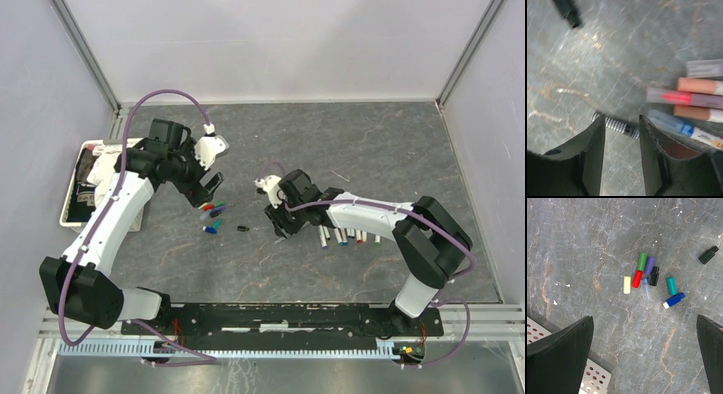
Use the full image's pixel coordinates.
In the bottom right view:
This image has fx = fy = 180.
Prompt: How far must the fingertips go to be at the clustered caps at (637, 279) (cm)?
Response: ~17.0 cm.

